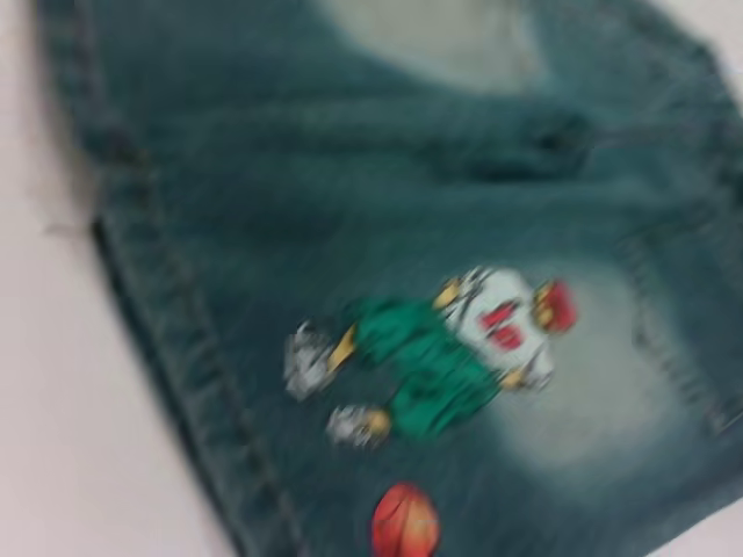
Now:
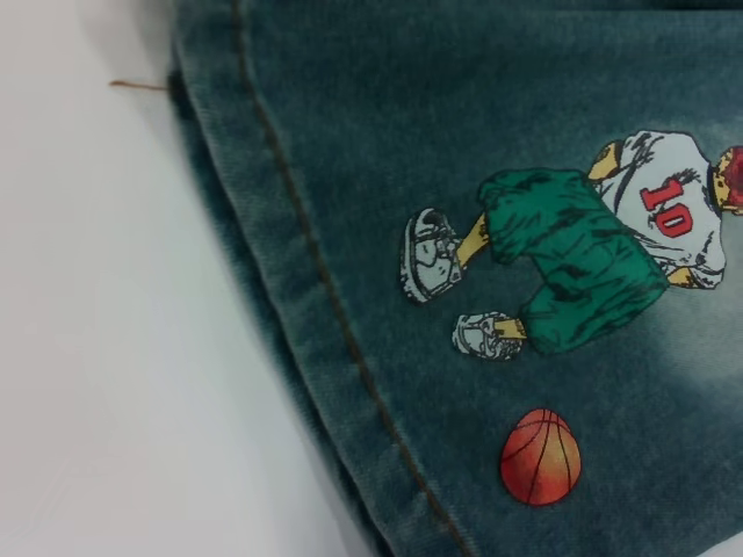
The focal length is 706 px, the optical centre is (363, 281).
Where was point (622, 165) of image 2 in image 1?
[462, 294]
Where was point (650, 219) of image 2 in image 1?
[487, 336]
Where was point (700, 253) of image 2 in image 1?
[530, 361]
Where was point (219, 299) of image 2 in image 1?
[127, 398]
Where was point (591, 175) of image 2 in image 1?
[436, 302]
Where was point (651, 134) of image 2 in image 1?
[485, 269]
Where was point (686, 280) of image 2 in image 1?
[519, 382]
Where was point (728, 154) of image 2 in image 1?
[546, 287]
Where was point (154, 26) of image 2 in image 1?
[83, 186]
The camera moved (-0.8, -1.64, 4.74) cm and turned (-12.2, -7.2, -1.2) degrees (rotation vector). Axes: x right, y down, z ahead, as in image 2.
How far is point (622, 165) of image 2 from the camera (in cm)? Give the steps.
Same point in image 1: (462, 294)
Lens distortion: small
With the camera's turn undone = (462, 294) rotated by (12.2, 7.2, 1.2) degrees = (559, 143)
Parallax in x = 559 - 622 = -63 px
Pixels from centre = 559 - 363 = 196 px
Depth = (focal length * move right - pixels from centre * move ahead) / parallax = (706 * (-0.8) - 196 * 4.74) / (-63) = (-564.8 - 929.04) / (-63) = -1493.84 / (-63) = 23.7 cm
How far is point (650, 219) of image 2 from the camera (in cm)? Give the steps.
Same point in image 1: (487, 336)
Lens distortion: small
With the camera's turn undone = (487, 336) rotated by (12.2, 7.2, 1.2) degrees = (583, 188)
Parallax in x = 583 - 650 = -67 px
Pixels from centre = 583 - 363 = 220 px
Depth = (focal length * move right - pixels from centre * move ahead) / parallax = (706 * (-0.8) - 220 * 4.74) / (-67) = (-564.8 - 1042.8) / (-67) = -1607.6 / (-67) = 24.0 cm
